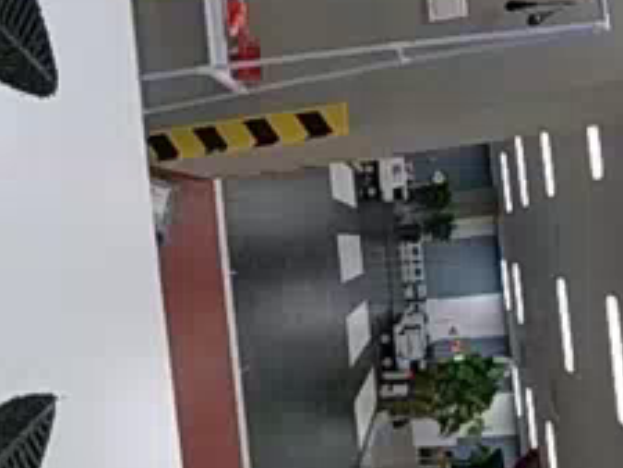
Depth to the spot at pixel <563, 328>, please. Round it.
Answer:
It's about 770 cm away.
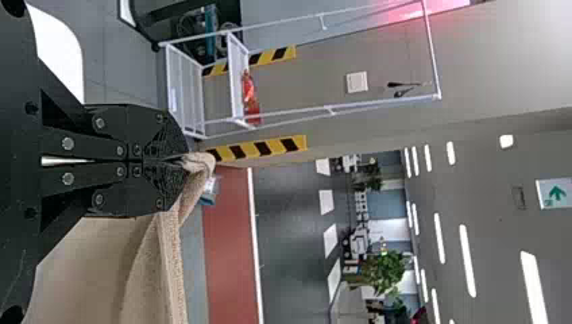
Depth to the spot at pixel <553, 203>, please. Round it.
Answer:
It's about 222 cm away.
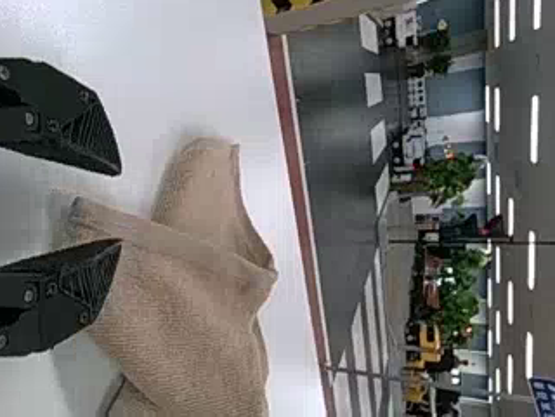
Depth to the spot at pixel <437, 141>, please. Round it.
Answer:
It's about 1284 cm away.
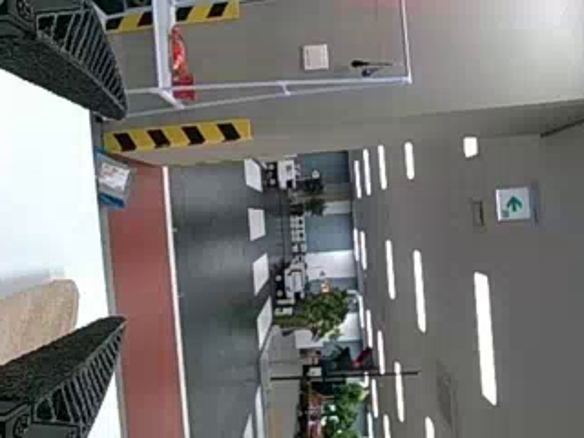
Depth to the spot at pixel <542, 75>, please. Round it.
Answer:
It's about 193 cm away.
